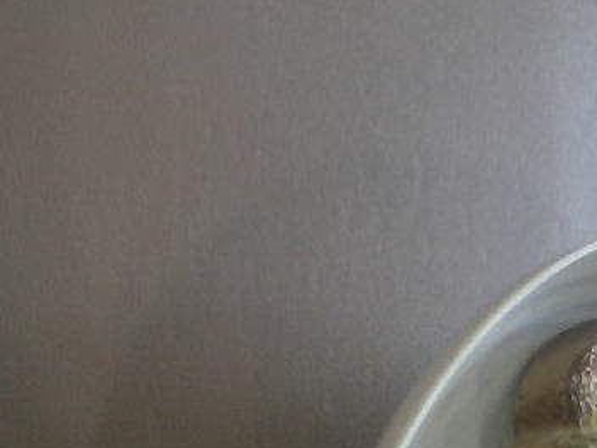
**Find how much deeper point <167, 117> is than point <22, 380> in this image. I need it in centimeters. Roughly is fine.**
3

**Find how much deeper point <565, 44> is than point <309, 56> in this image. I need it in centimeters. Roughly is fine.**
4

**Find how much deeper point <272, 33> is than point <14, 396> in this image. I need it in centimeters. Roughly is fine.**
5

